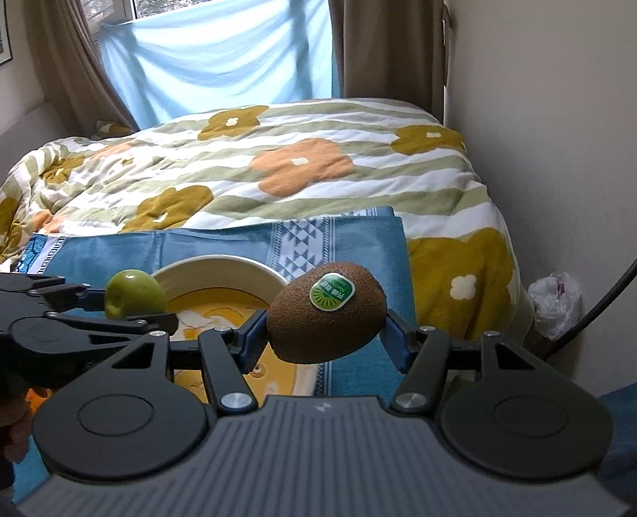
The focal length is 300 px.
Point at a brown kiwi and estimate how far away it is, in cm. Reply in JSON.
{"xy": [306, 334], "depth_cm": 12.1}
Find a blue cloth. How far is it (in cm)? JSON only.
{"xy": [219, 54], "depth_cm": 123.4}
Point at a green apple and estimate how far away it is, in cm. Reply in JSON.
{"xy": [133, 291], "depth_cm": 18.6}
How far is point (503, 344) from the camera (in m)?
0.077
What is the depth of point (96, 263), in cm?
32.8
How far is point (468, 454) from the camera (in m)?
0.038
